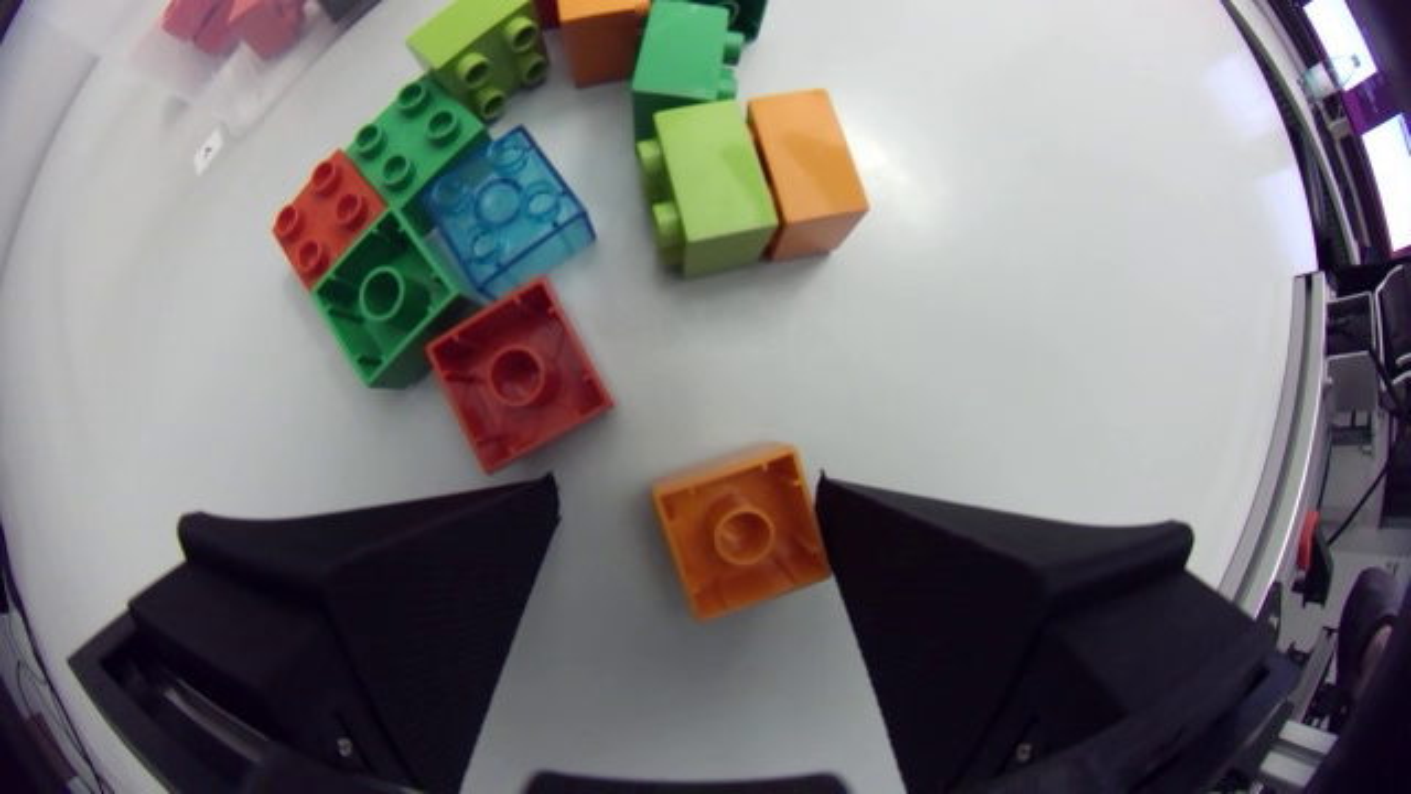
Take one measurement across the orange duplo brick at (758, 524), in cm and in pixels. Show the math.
Actual size: about 3.2 cm
Edge pixels: (673, 553), (811, 507)
Size in pixels = sqrt((811 - 673)^2 + (553 - 507)^2) = 145 px
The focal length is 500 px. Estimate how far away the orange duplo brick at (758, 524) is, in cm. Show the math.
Distance = focal length * actual size / size in pixels = 500 * 3.2 / 145 = 11.0 cm
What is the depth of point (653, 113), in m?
0.107
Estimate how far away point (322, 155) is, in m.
0.124
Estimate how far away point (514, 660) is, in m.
0.115
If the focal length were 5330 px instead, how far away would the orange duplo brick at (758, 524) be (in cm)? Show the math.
Distance = focal length * actual size / size in pixels = 5330 * 3.2 / 145 = 117.6 cm
